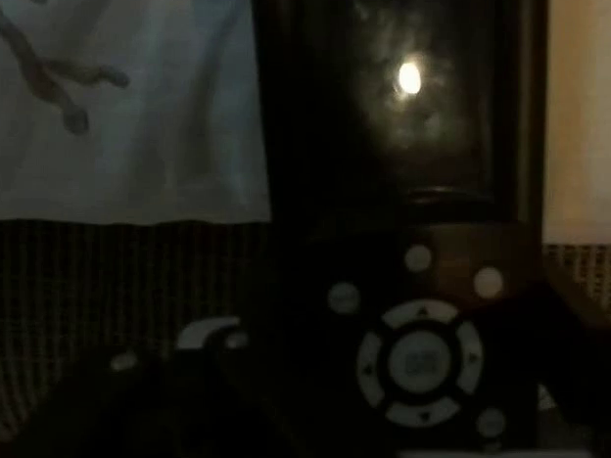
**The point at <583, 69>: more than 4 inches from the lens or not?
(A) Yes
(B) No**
(A) Yes

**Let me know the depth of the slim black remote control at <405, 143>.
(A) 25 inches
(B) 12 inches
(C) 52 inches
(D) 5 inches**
(D) 5 inches

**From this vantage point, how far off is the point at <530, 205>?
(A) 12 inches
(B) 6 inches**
(B) 6 inches

